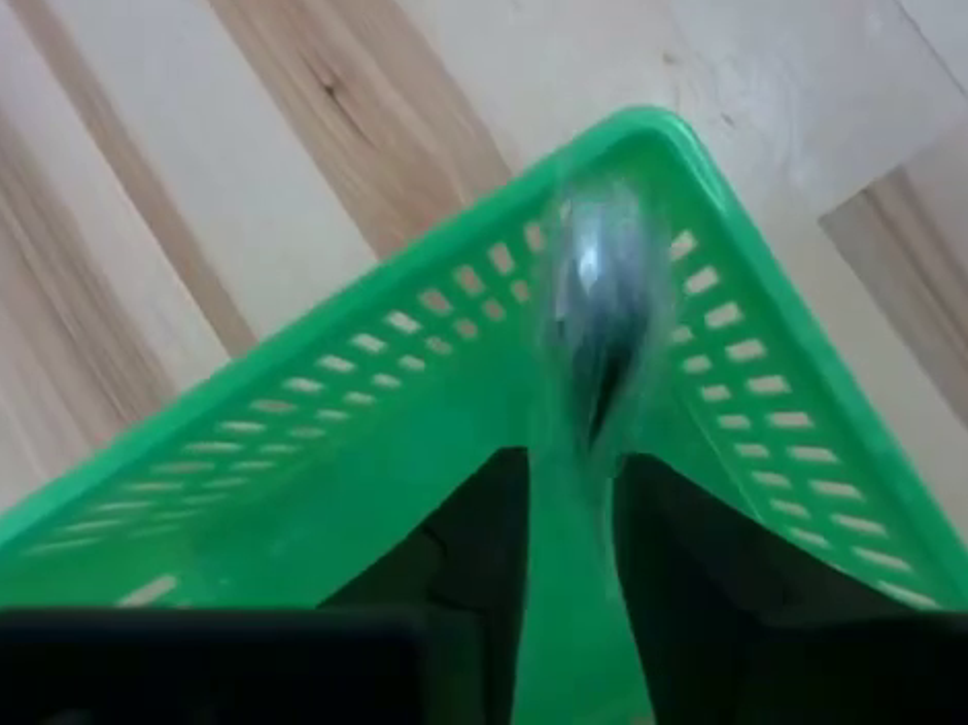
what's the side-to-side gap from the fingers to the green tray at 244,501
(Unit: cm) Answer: Roughly 7.4 cm left.
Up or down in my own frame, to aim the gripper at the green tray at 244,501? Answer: You'd move down.
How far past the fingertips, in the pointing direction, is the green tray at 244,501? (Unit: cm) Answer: Around 4.1 cm forward.
